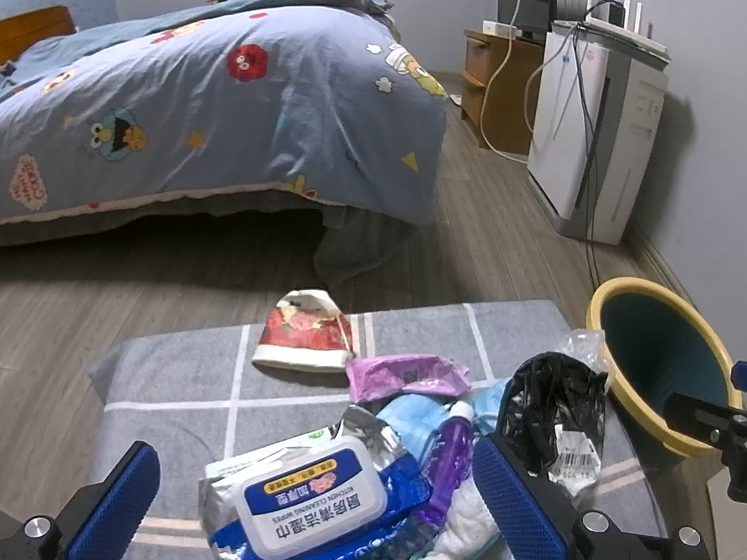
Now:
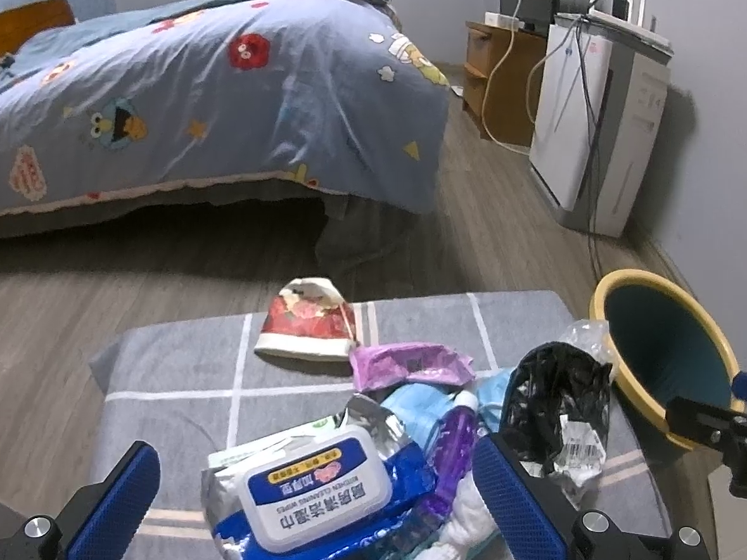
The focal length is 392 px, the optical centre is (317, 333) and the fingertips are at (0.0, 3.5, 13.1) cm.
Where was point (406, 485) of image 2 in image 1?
[401, 495]
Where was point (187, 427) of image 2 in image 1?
[185, 436]
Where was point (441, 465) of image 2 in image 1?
[437, 475]
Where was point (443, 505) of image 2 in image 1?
[438, 514]
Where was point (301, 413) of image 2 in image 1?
[299, 424]
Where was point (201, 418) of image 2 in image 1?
[200, 428]
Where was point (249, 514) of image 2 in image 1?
[245, 524]
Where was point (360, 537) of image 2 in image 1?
[355, 547]
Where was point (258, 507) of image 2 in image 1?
[254, 517]
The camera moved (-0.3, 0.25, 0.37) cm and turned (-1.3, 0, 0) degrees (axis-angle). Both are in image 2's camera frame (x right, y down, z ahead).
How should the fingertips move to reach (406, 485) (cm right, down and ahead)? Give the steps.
In image 1: (401, 495)
Lens distortion: small
Corrected for the turn = (401, 495) rotated by (1.3, 0, 0) degrees = (400, 485)
Parallax in x = 400 - 406 = -6 px, too small to triangulate
Depth ≈ 24.5 cm
Right of the camera ≈ 6.0 cm
Down from the camera ≈ 10.2 cm
Offset = (right, down, depth) - fingertips = (6.0, 10.2, 24.5) - (0.0, 3.5, 13.1) = (6.0, 6.7, 11.4) cm
Between the fingers? no
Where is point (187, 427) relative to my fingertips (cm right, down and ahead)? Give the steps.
In image 1: (185, 436)
Lens distortion: small
Corrected for the turn = (185, 436) rotated by (1.3, 0, 0) degrees = (186, 427)
Parallax in x = 186 - 187 = -1 px, too small to triangulate
Depth ≈ 33.5 cm
Right of the camera ≈ -11.9 cm
Down from the camera ≈ 8.5 cm
Offset = (right, down, depth) - fingertips = (-11.9, 8.5, 33.5) - (0.0, 3.5, 13.1) = (-11.9, 5.0, 20.4) cm
Between the fingers? no
